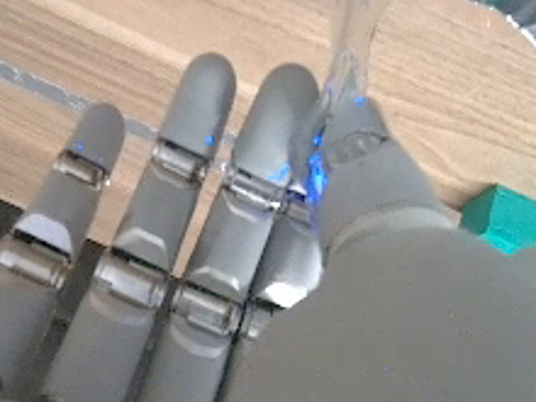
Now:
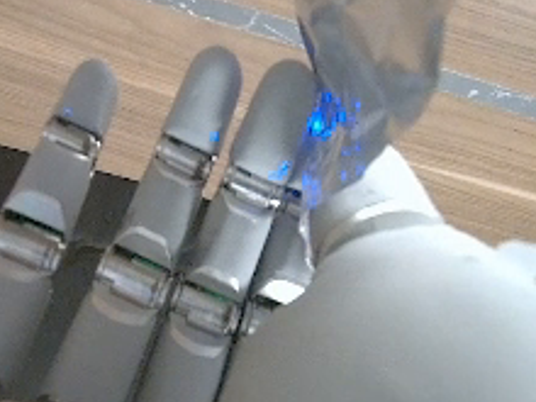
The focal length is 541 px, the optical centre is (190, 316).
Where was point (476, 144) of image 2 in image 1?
out of view
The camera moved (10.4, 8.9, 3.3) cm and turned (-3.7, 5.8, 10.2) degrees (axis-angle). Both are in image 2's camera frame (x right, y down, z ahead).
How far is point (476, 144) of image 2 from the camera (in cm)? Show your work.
Same point in image 1: out of view, so can't triangulate
Depth by eye ≈ 40.4 cm
